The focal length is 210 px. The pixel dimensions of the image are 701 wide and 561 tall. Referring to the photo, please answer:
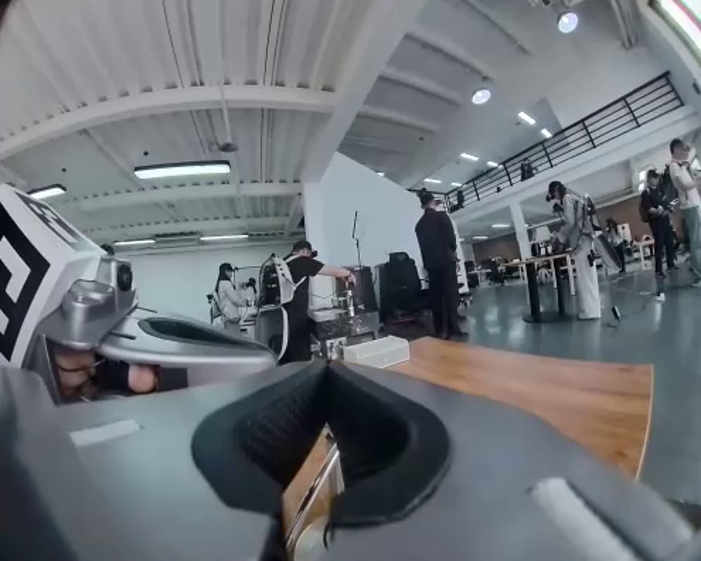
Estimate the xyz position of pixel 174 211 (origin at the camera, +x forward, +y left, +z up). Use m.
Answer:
(3.257, 3.429, 1.266)

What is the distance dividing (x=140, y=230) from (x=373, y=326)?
17.308 ft

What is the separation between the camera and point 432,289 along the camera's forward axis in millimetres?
2457

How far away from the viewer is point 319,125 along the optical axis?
1.918 meters

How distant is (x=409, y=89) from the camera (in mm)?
4215

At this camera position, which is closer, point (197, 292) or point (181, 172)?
point (181, 172)

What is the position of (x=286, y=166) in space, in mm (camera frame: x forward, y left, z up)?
(2720, 912, 1636)

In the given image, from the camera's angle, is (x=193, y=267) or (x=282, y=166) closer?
(x=282, y=166)

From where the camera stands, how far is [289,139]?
2.147 m

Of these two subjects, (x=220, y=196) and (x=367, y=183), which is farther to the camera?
(x=367, y=183)

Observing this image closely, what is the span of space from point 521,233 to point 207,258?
746.2 cm

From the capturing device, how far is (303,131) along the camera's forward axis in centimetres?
204.1

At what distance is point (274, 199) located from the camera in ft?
12.129

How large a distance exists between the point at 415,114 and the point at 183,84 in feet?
20.529

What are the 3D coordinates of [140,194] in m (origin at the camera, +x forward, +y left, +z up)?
(2.312, 3.319, 1.268)

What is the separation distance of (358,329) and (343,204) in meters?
2.456

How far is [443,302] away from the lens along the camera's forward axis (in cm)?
229.5

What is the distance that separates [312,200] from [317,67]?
182.2 centimetres

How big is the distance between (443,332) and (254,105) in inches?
113.59

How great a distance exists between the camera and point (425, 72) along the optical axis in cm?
370.8

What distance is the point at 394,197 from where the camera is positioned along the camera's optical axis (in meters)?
4.032

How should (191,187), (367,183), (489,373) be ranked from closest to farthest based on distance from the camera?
(489,373), (191,187), (367,183)

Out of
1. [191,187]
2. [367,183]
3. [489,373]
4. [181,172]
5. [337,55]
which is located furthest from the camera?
[367,183]
